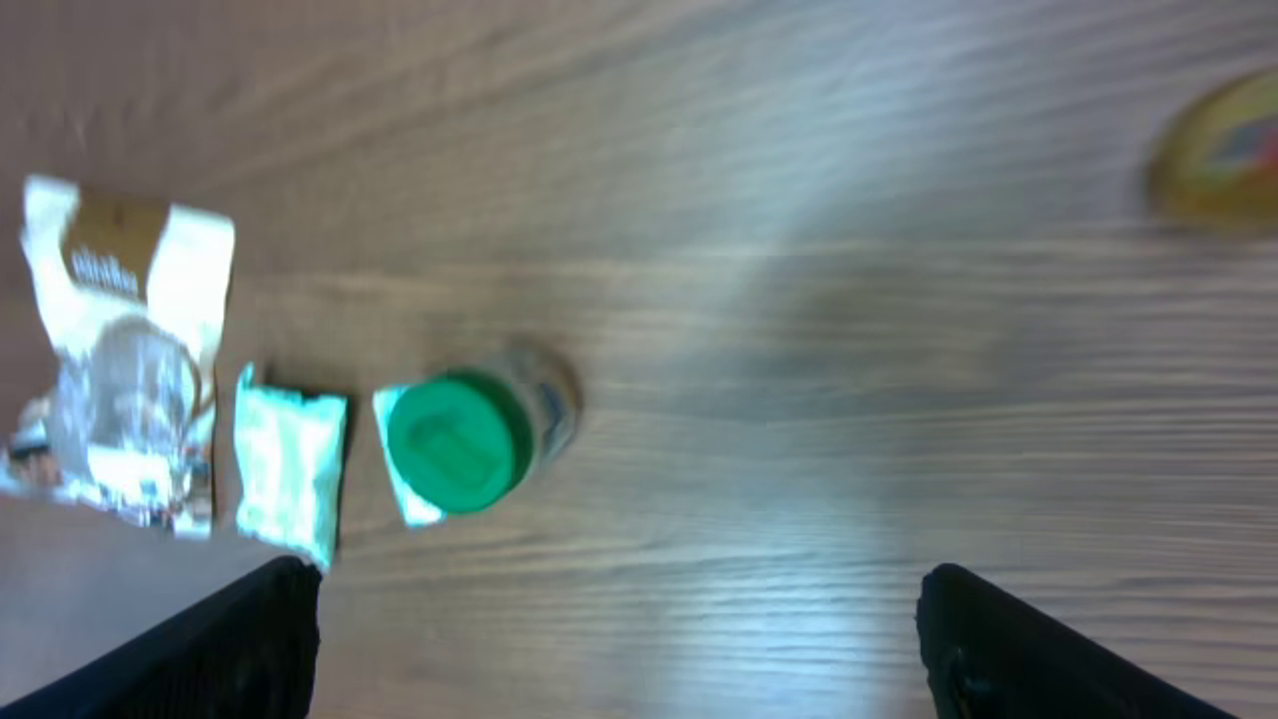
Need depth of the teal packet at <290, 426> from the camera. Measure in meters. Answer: 0.395 m or so.
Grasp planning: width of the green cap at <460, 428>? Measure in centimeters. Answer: I'd say 6.5 cm.
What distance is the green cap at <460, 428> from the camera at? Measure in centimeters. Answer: Close to 29.1 cm.
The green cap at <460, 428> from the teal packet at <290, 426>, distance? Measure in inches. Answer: About 6.6 in, straight-line.
